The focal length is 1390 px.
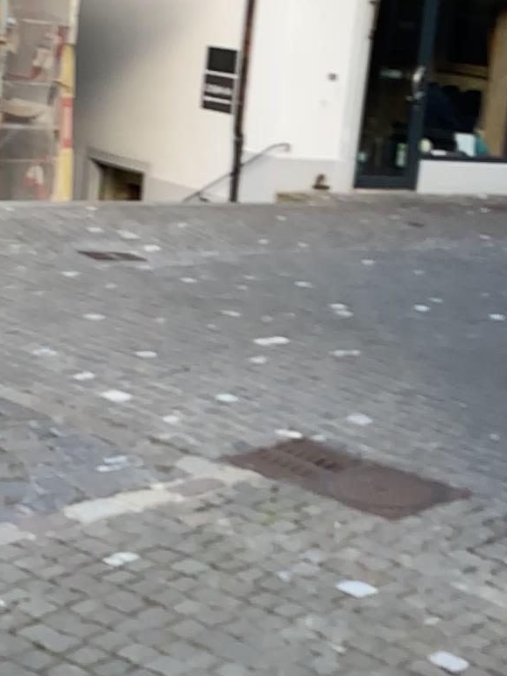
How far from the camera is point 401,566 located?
479cm

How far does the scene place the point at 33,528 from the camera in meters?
4.93

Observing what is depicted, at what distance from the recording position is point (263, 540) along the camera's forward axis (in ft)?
16.3

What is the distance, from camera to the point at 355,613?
14.4 feet
